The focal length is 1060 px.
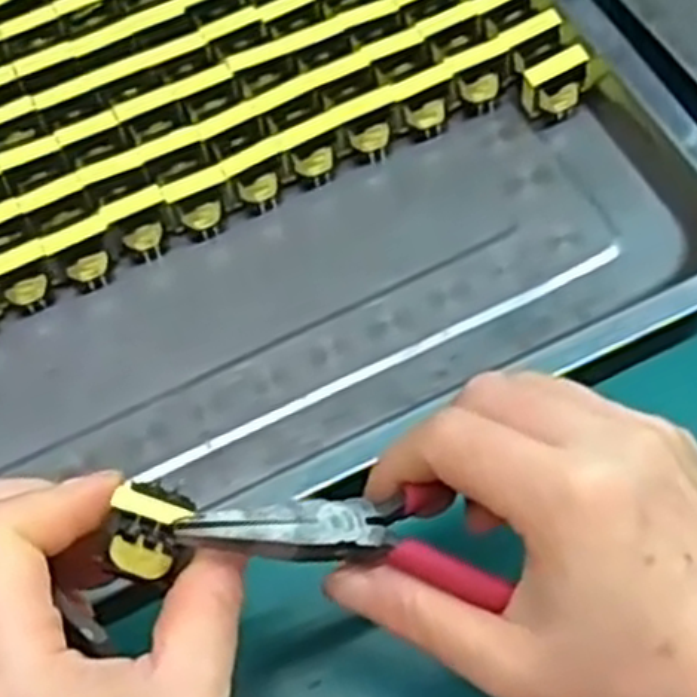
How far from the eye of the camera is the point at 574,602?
0.807 feet

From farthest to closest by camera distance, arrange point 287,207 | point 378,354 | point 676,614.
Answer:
1. point 287,207
2. point 378,354
3. point 676,614

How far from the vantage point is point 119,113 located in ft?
1.398

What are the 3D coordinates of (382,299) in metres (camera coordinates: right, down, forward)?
(0.013, -0.018, 0.401)

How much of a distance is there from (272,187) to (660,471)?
21.3 centimetres

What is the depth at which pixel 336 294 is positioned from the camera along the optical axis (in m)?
0.406

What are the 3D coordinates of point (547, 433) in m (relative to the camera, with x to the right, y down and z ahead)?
(0.049, 0.021, 0.262)

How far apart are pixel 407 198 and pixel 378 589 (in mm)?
202

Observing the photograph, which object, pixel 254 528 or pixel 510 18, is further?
pixel 510 18

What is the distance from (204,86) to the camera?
0.431 meters

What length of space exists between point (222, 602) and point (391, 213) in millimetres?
212

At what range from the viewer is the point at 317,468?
0.340 meters

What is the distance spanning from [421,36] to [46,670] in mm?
302

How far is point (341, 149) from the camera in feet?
1.405

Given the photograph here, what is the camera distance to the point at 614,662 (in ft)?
0.804

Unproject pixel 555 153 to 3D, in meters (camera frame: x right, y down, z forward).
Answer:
(0.082, -0.076, 0.432)

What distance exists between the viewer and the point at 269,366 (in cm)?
39.0

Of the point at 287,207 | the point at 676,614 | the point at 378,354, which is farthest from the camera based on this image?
the point at 287,207

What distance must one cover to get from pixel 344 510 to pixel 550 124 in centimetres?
23.0

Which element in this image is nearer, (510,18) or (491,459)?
(491,459)

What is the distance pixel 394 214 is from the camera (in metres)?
0.427

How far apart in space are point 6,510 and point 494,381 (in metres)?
0.132

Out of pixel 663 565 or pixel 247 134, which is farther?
pixel 247 134
